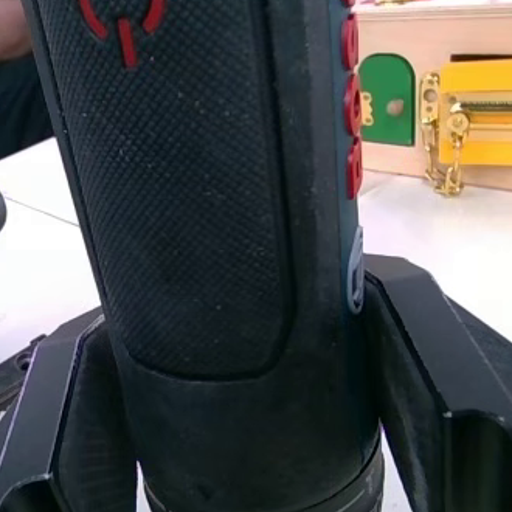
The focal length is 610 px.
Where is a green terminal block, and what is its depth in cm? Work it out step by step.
Pixel: (385, 73)
Opposite edges: (386, 54), (390, 142)
Apparent size = √((390 − 386)² + (142 − 54)²) = 88 px
Physical size ≈ 6.1 cm
Distance = focal length × physical size ÷ apparent size = 610 × 6.1 ÷ 88 = 42.3 cm
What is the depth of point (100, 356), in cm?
8.1
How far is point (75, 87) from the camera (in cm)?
6.1
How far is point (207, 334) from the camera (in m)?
0.068
